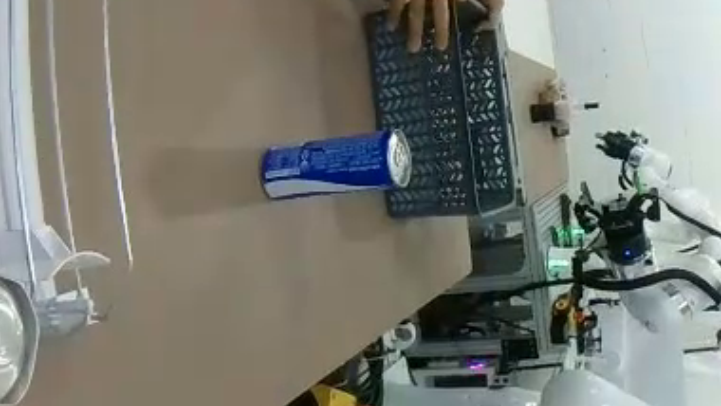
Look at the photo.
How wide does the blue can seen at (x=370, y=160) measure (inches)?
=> 1.9 inches
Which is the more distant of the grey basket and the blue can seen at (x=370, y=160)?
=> The grey basket
